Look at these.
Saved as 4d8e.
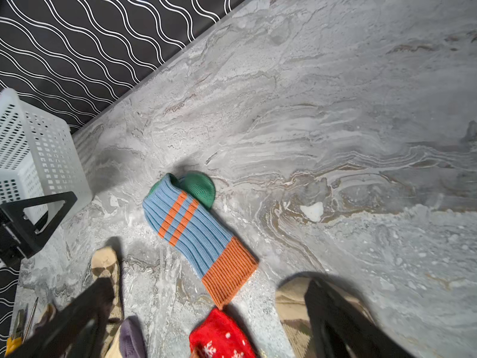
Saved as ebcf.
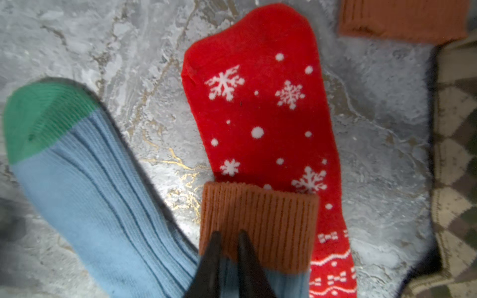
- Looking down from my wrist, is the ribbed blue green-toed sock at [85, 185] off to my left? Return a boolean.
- True
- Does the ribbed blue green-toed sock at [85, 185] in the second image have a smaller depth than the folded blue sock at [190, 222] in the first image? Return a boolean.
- True
